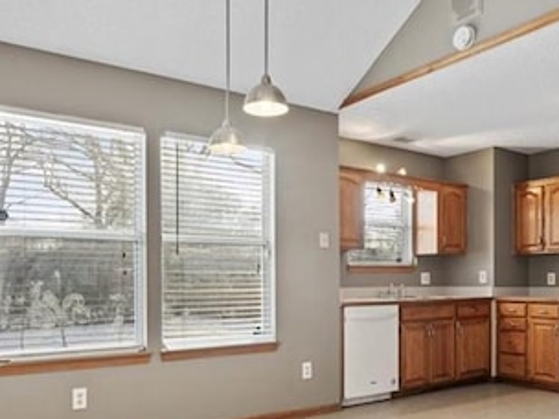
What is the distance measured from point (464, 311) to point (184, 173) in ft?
10.8

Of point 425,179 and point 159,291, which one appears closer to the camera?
point 159,291

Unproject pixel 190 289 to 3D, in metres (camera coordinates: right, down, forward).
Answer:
(-0.65, 0.60, 4.10)

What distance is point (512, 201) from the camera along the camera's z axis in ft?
20.8

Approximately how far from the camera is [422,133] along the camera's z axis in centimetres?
568

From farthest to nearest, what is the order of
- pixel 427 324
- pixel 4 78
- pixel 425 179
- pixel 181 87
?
pixel 425 179 → pixel 427 324 → pixel 181 87 → pixel 4 78

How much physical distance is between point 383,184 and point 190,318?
275cm

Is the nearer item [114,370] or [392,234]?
[114,370]

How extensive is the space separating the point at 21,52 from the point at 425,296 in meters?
4.67

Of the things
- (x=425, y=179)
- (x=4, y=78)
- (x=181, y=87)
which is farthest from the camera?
(x=425, y=179)

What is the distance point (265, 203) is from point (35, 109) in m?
1.76

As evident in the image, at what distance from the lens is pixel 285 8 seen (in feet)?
12.6

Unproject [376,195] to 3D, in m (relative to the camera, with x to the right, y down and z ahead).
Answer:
(1.05, -0.13, 6.01)

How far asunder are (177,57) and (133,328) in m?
1.88

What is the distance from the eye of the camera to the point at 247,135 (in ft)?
14.6

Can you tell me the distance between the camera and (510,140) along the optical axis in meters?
5.96

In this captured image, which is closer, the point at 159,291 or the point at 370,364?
the point at 159,291

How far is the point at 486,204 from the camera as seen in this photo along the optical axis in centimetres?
623

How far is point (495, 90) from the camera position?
4.36m

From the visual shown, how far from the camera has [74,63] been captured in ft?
12.6

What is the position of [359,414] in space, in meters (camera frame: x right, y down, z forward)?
(0.68, 1.74, 4.52)

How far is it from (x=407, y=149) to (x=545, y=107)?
6.06ft

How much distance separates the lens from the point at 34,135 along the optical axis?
3.66 m
